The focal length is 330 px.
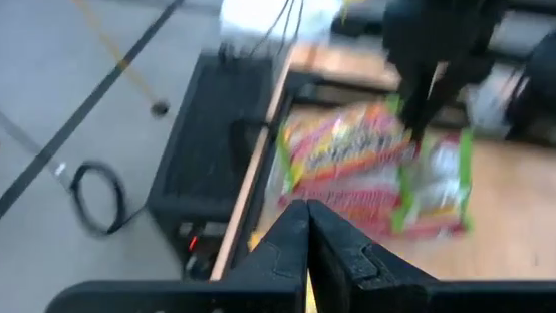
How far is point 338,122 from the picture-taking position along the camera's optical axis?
0.342 metres

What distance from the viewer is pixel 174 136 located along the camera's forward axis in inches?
33.31

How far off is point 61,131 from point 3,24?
122.2cm

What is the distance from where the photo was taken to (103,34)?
214.7 centimetres

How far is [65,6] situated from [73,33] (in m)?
0.392

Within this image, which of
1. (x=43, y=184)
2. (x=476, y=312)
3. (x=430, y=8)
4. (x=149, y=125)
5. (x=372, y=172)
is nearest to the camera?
(x=476, y=312)

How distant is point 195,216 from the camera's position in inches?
28.31

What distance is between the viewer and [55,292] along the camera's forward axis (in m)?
1.124

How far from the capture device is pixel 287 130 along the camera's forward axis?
36.4cm

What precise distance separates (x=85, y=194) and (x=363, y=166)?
1.362m

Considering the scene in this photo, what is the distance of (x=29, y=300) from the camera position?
1105 millimetres

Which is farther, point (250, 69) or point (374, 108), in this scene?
point (250, 69)

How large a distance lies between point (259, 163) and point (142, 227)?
102.8cm

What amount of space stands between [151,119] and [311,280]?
1717 millimetres

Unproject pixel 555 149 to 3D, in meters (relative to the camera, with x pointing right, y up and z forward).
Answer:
(0.419, 0.010, 0.486)

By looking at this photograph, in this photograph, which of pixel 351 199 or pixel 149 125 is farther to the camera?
pixel 149 125

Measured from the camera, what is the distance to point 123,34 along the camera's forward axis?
2.146 m

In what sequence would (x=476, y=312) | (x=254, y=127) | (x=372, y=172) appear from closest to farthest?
1. (x=476, y=312)
2. (x=372, y=172)
3. (x=254, y=127)

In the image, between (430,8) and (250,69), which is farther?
(250,69)

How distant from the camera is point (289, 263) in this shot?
0.064 m

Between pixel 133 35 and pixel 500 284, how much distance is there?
2456 millimetres

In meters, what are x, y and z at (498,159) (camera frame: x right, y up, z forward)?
(0.324, -0.004, 0.473)

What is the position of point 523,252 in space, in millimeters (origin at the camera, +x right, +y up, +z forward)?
(295, -115, 383)
